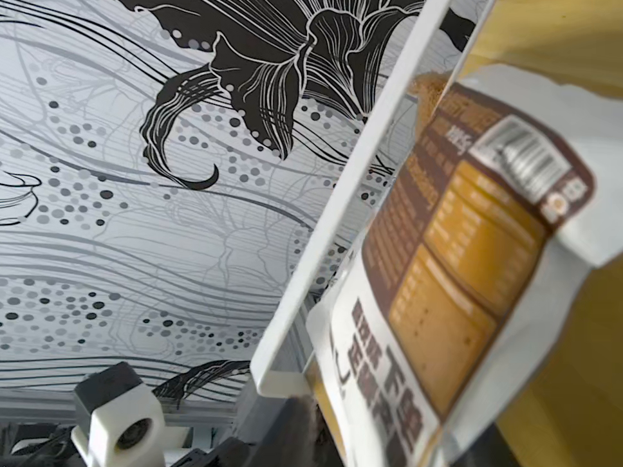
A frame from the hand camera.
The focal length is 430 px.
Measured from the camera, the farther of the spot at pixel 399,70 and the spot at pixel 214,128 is the spot at pixel 214,128.
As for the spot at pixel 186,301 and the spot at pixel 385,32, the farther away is the spot at pixel 186,301.
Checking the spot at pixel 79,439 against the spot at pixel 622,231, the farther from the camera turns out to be the spot at pixel 79,439.
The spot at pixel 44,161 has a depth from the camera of 643 mm.
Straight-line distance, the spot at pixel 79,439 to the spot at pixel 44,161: 458 mm.
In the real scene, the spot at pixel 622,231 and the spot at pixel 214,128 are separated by 662 mm, point to point.
